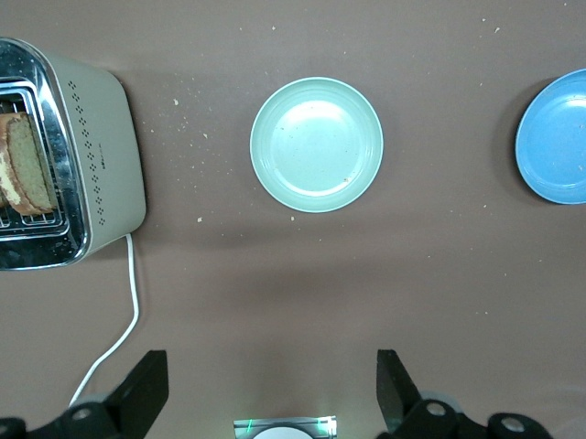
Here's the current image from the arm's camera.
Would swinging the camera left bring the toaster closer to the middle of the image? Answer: Yes.
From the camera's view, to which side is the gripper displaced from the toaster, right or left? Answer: Right.
